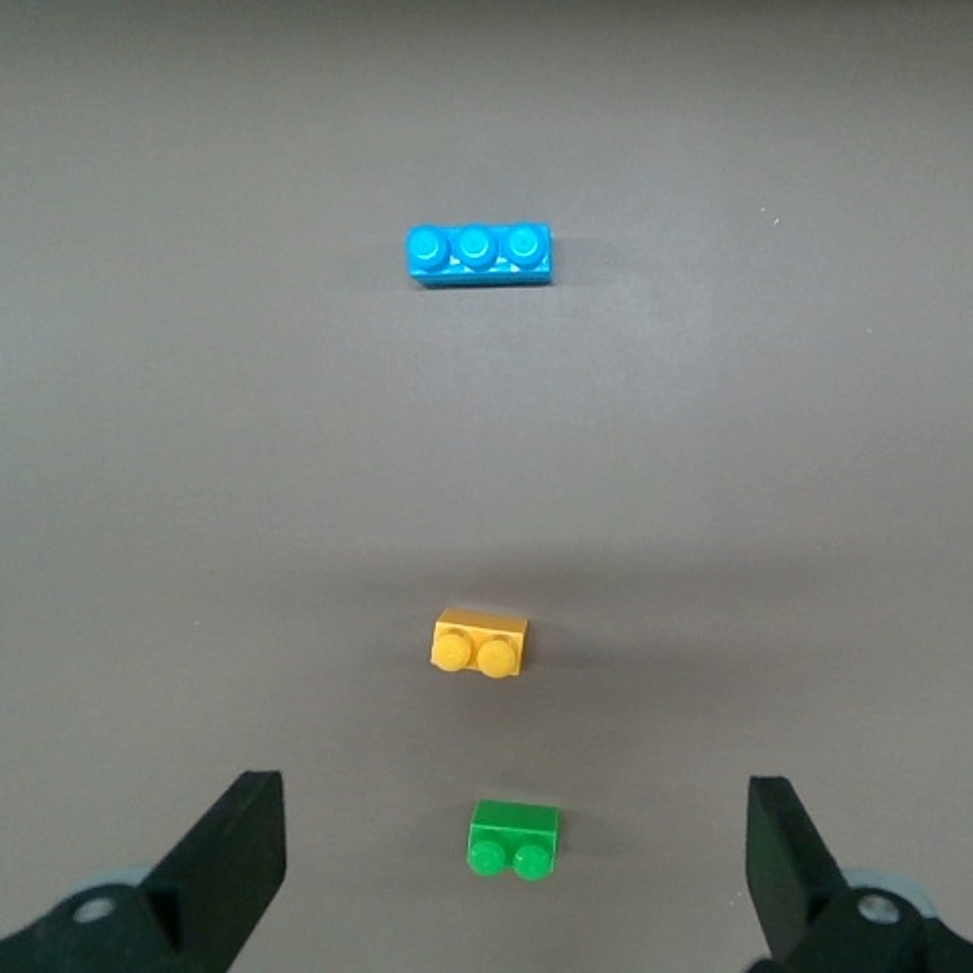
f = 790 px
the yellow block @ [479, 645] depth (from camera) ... 54.9 centimeters
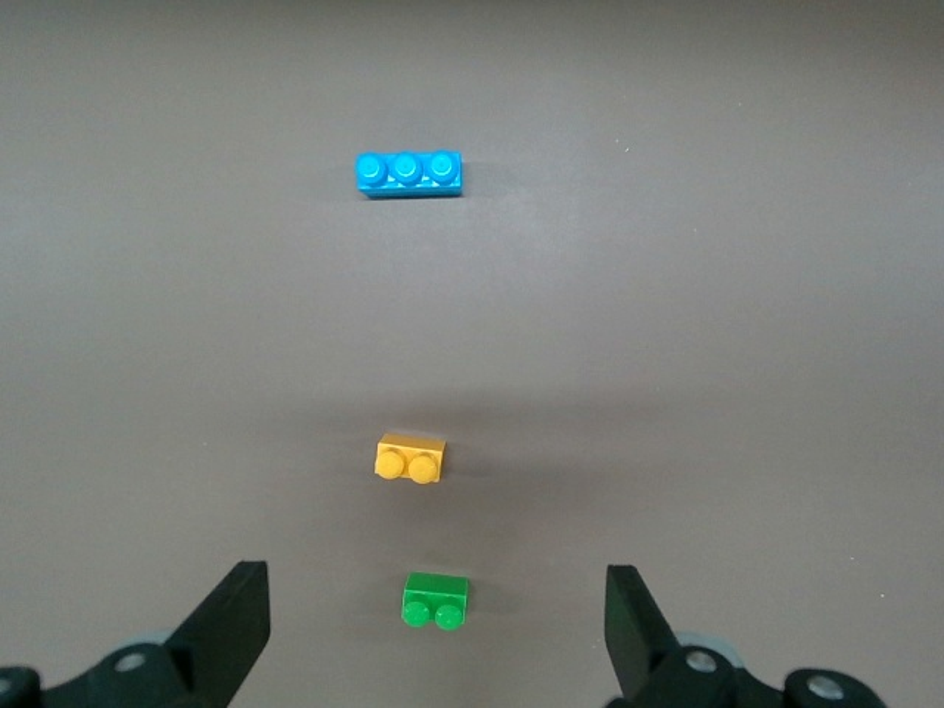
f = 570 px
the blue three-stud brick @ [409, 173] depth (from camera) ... 51.0 centimeters
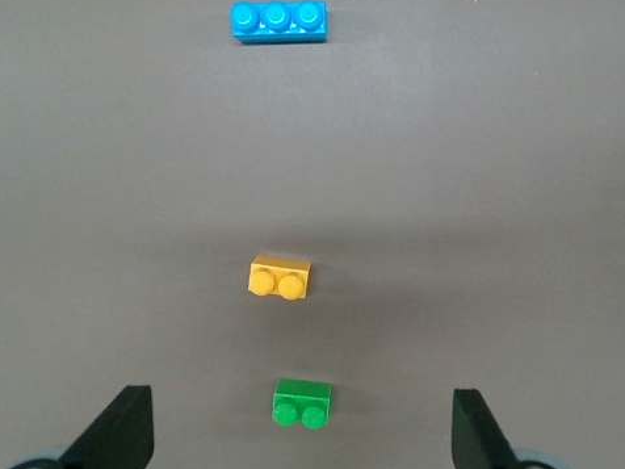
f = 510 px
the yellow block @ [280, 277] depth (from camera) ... 54.7 centimeters
